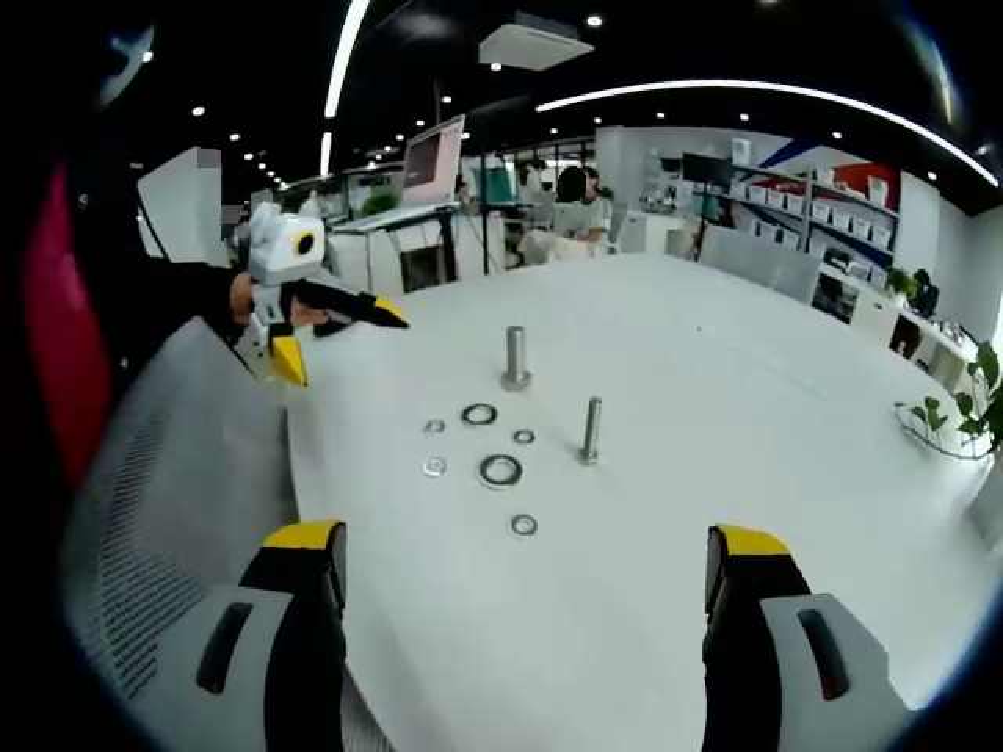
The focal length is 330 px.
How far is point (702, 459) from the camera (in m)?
0.255
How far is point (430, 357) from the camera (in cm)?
42.3
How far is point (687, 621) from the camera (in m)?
0.142
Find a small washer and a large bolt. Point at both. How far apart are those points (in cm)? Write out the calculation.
Small washer: pixel (481, 414), depth ≈ 32.2 cm
Large bolt: pixel (517, 376), depth ≈ 34.8 cm
Gap across the image ≈ 5.1 cm
Depth gap = 34.8 - 32.2 = 2.6 cm
Straight-line distance = sqrt(gap across the image^2 + depth gap^2) = sqrt(5.1^2 + 2.6^2) = 5.7 cm
